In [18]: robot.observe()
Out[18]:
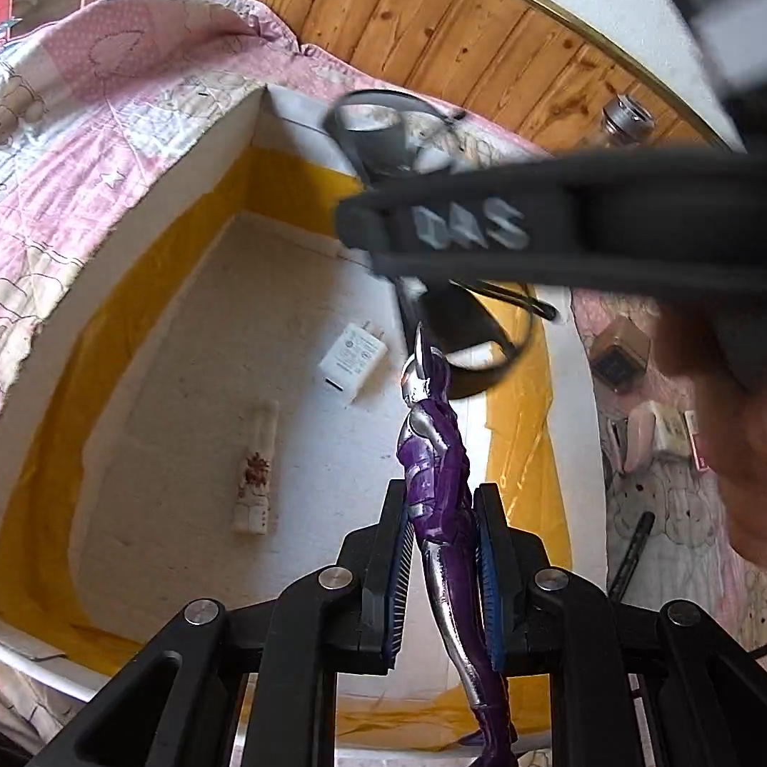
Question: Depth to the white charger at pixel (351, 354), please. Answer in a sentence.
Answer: Measured from the camera, the white charger at pixel (351, 354) is 27.3 centimeters away.

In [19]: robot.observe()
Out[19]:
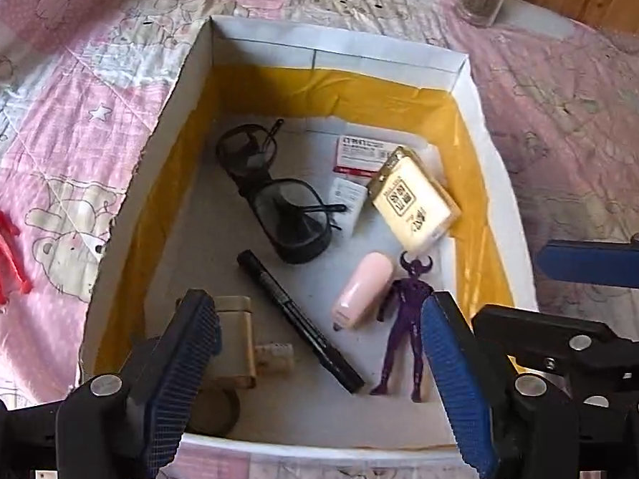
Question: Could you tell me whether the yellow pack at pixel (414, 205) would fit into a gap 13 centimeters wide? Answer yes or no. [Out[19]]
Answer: Yes.

